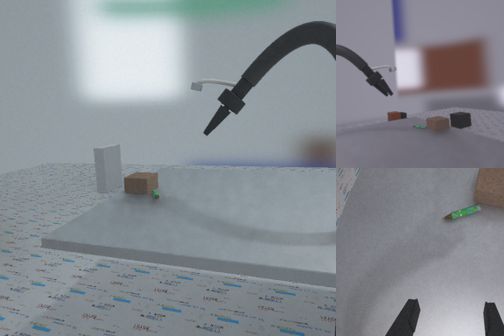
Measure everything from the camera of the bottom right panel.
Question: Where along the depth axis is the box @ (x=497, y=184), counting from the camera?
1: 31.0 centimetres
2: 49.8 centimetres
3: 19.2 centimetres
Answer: 1

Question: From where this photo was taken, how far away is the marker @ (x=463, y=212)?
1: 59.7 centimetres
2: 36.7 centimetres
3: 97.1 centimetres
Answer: 2

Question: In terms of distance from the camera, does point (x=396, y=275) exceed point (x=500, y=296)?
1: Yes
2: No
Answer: 1

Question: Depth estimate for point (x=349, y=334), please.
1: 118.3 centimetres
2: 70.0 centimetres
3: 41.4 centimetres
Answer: 3

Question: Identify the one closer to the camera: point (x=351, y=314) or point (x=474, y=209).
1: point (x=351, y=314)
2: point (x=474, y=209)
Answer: 2

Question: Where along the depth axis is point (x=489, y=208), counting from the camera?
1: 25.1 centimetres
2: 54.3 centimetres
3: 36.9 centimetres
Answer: 3

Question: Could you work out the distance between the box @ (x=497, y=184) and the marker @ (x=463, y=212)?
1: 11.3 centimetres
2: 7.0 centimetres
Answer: 1

